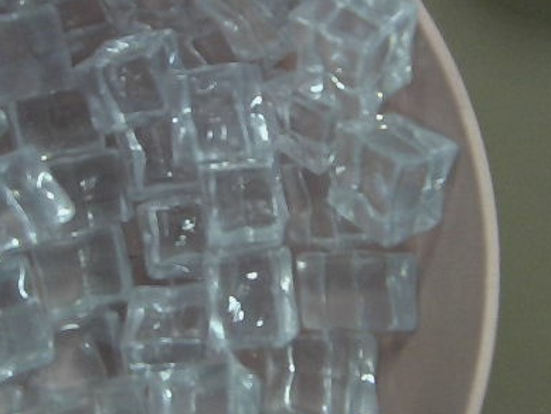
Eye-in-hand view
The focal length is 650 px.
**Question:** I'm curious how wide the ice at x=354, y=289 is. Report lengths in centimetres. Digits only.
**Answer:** 2.1

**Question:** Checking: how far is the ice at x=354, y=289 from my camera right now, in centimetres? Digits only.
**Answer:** 17.6

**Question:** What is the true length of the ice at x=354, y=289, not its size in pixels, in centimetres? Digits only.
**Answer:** 3.1

